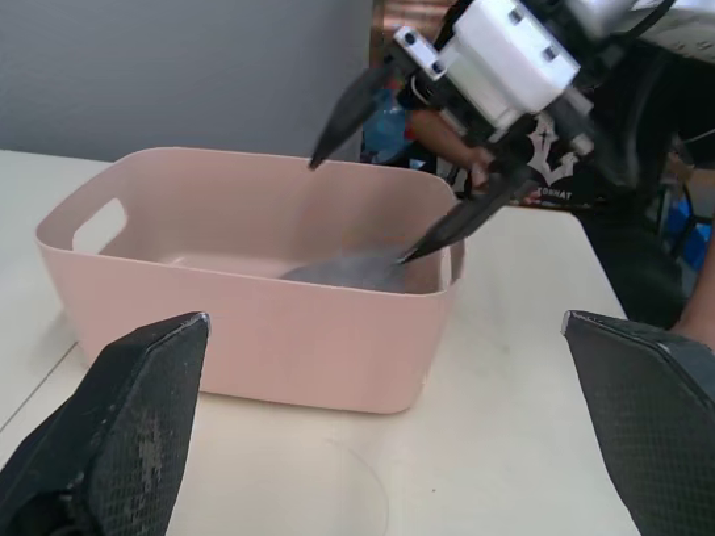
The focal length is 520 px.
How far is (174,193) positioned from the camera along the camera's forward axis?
1.293 ft

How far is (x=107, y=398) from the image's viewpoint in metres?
0.063

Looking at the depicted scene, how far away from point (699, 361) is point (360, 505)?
21.6 cm

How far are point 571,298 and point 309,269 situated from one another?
8.24 inches

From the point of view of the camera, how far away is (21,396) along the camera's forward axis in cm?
29.7

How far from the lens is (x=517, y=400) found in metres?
0.319

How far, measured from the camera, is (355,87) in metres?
0.243

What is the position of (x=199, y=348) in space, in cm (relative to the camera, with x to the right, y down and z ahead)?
(-2.9, 1.5, 9.4)

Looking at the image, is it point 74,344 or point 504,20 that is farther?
point 74,344

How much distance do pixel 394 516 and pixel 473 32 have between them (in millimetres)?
217

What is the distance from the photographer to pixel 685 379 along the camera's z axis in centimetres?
6.8

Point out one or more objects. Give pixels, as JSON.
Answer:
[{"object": "person", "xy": [711, 212]}]

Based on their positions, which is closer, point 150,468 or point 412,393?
point 150,468

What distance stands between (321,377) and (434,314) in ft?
0.238

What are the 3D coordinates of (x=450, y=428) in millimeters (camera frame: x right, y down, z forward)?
(52, 92, 297)

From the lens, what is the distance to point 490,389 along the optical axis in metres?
0.325

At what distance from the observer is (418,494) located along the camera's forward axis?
26.1cm

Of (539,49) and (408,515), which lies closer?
(539,49)
